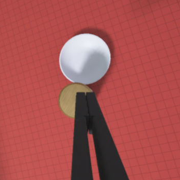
Looking at this photo, what's the depth of the can at 70,97 (cm)? No need to be exact. Say it as you would aloud. -> Twenty-four centimetres.
If you measured straight from the surface at 101,36 to the can at 70,97 with a ruler, what would you get (cm)? No need to be exact. Say it as you would aloud. -> Twenty-one centimetres.
Looking at this photo, what's the depth of the bowl at 84,59 (cm)? No need to be exact. Say it as you would aloud. -> Thirty-five centimetres.
